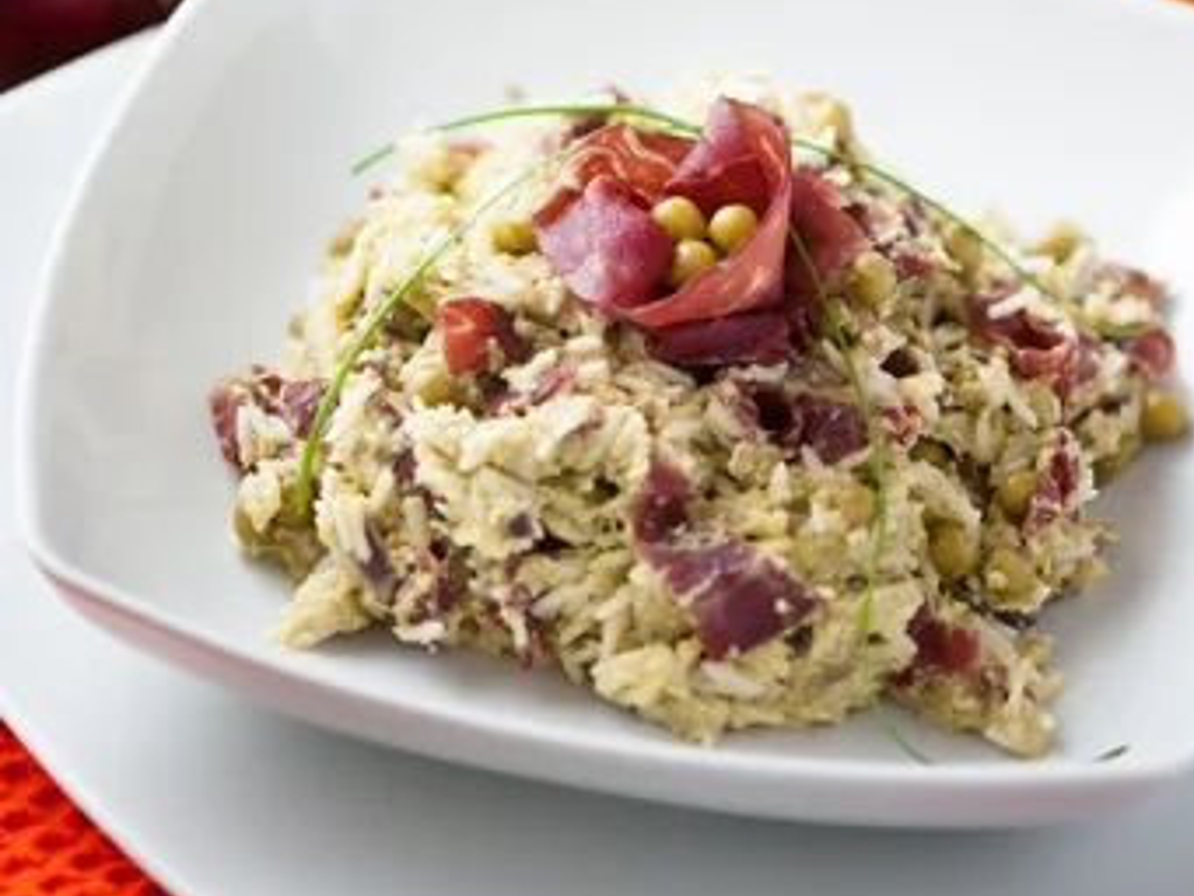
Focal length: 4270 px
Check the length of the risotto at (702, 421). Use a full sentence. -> The estimated length of the risotto at (702, 421) is 13.3cm.
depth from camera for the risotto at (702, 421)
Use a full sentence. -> The distance from the camera to the risotto at (702, 421) is 58.6cm.
